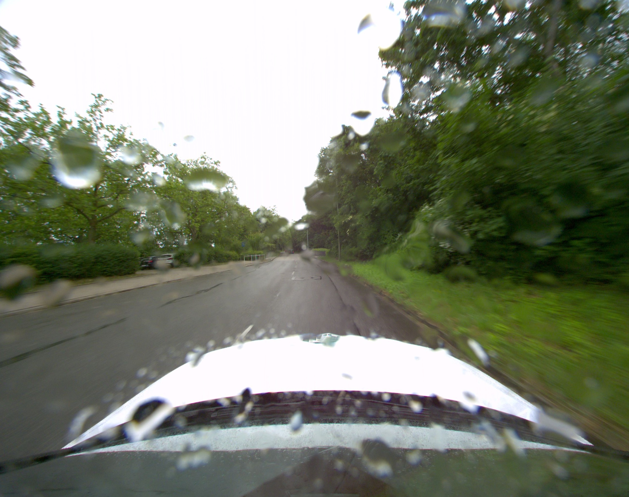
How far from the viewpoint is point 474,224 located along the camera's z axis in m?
5.98

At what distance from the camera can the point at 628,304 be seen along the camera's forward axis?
359cm

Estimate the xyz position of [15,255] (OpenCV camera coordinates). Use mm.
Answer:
(-13132, 347, 10199)

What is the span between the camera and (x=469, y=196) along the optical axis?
6.91m

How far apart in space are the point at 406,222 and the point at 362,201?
21.1 ft

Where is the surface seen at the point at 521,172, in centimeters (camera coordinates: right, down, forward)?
(496, -181, 576)

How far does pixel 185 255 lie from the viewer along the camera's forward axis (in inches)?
947

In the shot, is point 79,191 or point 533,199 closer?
point 533,199

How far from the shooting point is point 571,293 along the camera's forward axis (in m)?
4.25

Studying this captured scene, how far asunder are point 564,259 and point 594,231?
0.75 metres

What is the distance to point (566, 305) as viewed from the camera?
3809mm

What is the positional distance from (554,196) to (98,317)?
11.3 m

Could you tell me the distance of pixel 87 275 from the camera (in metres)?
13.5

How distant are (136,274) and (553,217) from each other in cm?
2193

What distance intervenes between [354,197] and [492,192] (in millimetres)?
12786

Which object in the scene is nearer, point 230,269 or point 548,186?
point 548,186

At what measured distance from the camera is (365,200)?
19.7 meters

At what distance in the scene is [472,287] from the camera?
241 inches

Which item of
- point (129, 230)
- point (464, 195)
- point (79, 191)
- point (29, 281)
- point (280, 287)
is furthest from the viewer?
point (129, 230)

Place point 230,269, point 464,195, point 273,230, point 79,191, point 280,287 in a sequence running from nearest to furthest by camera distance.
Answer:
1. point 464,195
2. point 280,287
3. point 79,191
4. point 230,269
5. point 273,230

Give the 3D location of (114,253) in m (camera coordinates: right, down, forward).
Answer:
(-12.84, 0.41, 14.76)

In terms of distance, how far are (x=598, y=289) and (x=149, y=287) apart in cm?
1615

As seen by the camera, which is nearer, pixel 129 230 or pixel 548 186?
pixel 548 186
